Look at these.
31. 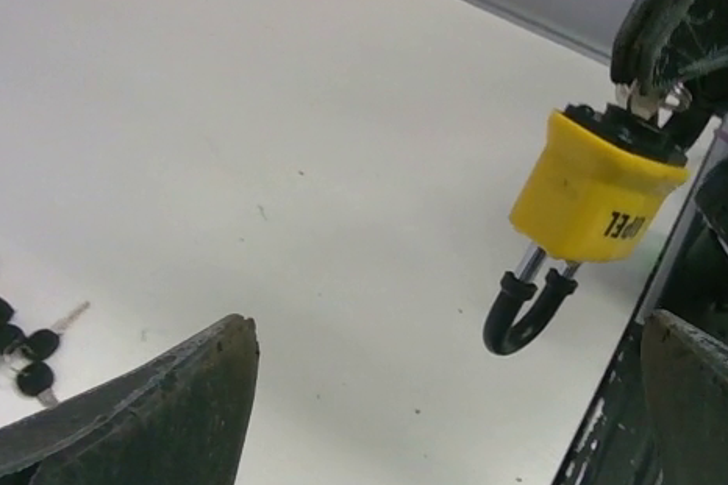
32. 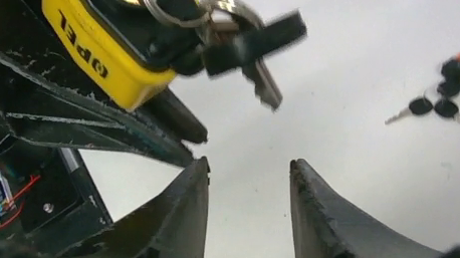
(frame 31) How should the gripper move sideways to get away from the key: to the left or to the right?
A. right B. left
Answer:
A
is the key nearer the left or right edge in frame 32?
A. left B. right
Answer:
B
